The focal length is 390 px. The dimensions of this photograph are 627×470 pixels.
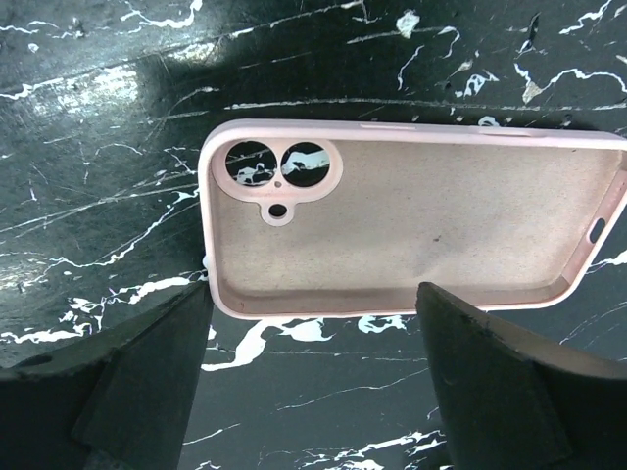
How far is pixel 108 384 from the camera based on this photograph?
0.08 meters

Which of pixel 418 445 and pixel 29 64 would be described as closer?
pixel 29 64

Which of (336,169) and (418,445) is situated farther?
(418,445)

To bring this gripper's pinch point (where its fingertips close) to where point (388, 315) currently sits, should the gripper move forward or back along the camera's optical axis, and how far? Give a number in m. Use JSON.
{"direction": "forward", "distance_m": 0.024}

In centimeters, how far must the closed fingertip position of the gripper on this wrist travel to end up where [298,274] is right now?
0.9

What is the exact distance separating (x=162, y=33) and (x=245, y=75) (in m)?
0.02

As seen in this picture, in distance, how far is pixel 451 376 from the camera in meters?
0.11

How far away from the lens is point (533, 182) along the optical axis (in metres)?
0.14

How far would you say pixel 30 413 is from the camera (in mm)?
56

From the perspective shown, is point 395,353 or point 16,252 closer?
point 16,252

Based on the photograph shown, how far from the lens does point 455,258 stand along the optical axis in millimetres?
157

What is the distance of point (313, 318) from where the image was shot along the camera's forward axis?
16.8 centimetres

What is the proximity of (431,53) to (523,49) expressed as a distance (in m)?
0.03

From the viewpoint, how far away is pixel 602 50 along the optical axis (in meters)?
0.12

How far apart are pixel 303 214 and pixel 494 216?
7.4 centimetres

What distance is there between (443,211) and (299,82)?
0.231 ft

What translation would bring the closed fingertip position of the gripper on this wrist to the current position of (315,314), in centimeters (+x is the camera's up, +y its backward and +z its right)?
(-1.2, -0.9, 0.1)

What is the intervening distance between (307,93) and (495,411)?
0.10m

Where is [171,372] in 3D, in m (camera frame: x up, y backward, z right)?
(-0.038, -0.109, -0.041)

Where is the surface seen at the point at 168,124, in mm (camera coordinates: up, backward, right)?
(35, -116, -45)

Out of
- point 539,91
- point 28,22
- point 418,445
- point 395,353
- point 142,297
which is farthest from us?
point 418,445

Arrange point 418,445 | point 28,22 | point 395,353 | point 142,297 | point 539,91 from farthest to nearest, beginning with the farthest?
1. point 418,445
2. point 395,353
3. point 142,297
4. point 539,91
5. point 28,22

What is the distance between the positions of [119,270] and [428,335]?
0.377 feet

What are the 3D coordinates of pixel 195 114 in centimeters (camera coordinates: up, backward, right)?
(3.8, -11.6, -3.7)

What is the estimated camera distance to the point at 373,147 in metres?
0.13

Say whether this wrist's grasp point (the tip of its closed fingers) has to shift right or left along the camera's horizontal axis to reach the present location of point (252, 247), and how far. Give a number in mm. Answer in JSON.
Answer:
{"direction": "left", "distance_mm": 23}

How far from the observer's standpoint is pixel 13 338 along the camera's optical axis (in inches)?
6.00
